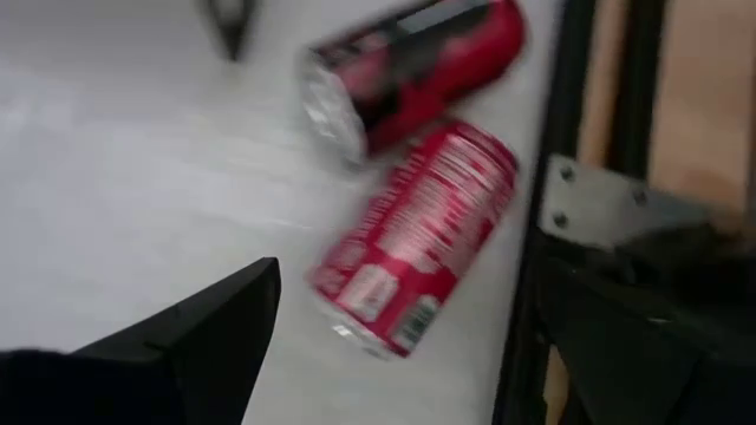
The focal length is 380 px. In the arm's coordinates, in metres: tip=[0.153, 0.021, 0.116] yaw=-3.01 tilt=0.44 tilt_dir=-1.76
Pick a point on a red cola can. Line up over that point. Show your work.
Red cola can: at (384, 279)
Going straight down, the gripper lands at: (377, 261)
Error right in the picture ≈ 0.003 m
Error up in the picture ≈ -0.007 m
Picture right, in the arm's axes = (cos(yaw), sin(yaw)) = (cos(-3.01), sin(-3.01)) = (-0.991, -0.131)
Picture up, in the arm's axes = (-sin(yaw), cos(yaw)) = (0.131, -0.991)
Move = error right × picture right + error up × picture up = 0.003 × (-0.991, -0.131) + (-0.007) × (0.131, -0.991) = (-0.004, 0.007) m
Target = tip + move = (0.153, 0.021) + (-0.004, 0.007) = (0.149, 0.028) m
Length of the move = √((-0.004)² + 0.007²) = 0.008 m
Lined up to begin with (within 0.02 m)? 0.008 < 0.02, so yes
